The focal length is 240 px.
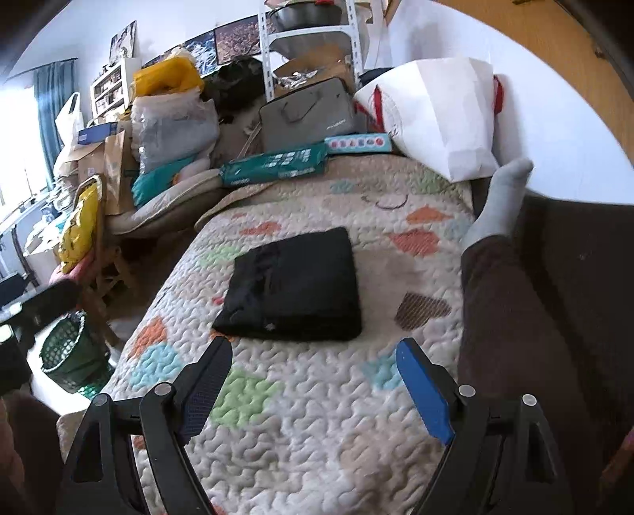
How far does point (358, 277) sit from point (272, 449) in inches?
10.65

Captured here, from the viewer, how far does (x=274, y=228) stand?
51.9 centimetres

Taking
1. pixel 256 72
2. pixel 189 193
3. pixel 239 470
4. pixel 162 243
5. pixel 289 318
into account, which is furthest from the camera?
pixel 162 243

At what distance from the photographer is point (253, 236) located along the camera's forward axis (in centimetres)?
48.5

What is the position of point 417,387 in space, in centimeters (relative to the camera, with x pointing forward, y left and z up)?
(8.3, -4.1, -4.5)

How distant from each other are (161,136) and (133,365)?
80.0 cm

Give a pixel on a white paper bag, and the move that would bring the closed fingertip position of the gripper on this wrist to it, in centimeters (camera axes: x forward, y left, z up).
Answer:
(436,115), offset (30.3, -28.5, 40.3)

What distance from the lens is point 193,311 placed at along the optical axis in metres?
0.35

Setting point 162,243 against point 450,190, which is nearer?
point 450,190

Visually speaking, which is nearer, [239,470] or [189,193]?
[239,470]

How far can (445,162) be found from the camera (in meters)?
0.47

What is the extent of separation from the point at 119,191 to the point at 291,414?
93.8 cm

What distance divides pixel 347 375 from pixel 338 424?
0.193 ft

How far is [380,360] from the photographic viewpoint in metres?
0.26

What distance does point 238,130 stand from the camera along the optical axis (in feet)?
2.97

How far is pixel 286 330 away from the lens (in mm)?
287

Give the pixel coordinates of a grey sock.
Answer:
(499,197)

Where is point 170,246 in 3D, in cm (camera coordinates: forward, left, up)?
(127.2, 84.8, 15.5)

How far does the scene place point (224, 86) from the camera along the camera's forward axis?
0.86 meters
